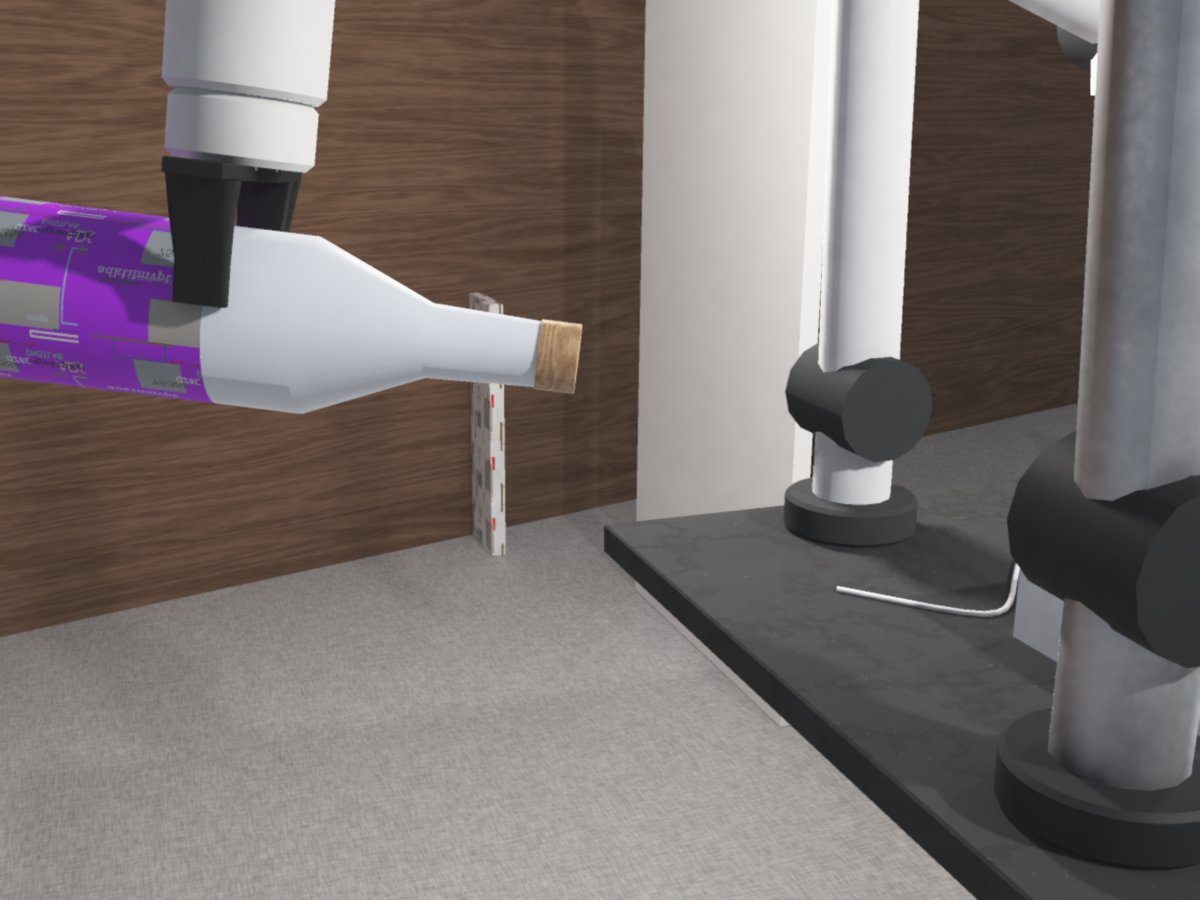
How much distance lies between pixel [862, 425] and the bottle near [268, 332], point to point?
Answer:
Estimated: 78.2 centimeters.
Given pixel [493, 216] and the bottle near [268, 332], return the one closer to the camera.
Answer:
The bottle near [268, 332] is nearer.
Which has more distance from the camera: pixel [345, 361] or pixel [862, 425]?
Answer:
Pixel [862, 425], it's more distant.
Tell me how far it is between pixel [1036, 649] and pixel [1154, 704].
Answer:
Close to 28.7 centimeters.
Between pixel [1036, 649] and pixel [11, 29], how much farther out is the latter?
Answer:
Approximately 194.3 centimeters.
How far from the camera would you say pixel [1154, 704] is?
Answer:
Pixel [1154, 704] sits about 74.5 centimeters away.
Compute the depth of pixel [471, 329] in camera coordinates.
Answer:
I'd estimate 55.9 centimeters.
